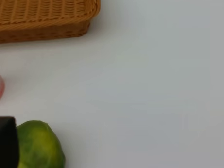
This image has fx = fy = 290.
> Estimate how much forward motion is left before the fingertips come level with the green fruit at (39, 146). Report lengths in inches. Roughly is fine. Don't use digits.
seven inches
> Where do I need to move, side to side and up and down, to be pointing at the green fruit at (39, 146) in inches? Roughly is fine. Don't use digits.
left: four inches; down: six inches
